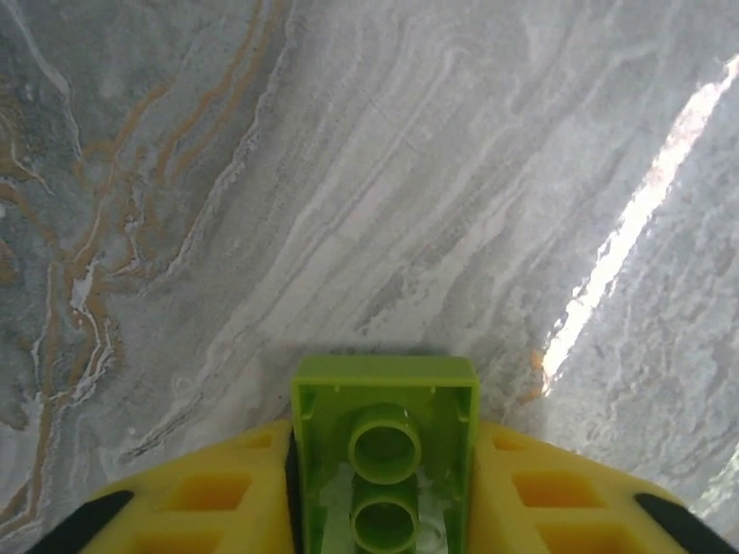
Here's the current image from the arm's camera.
Where along the depth axis is the green brick at <385, 463>, counting from the camera? (Unit: cm)
Around 8.3cm.
Need depth of the counter at <405, 174> from the camera. (Unit: cm)
About 8.0cm.
How far does the point at <581, 122> lie from the point of view of this shot? (Unit: cm)
Estimated at 7.7cm.
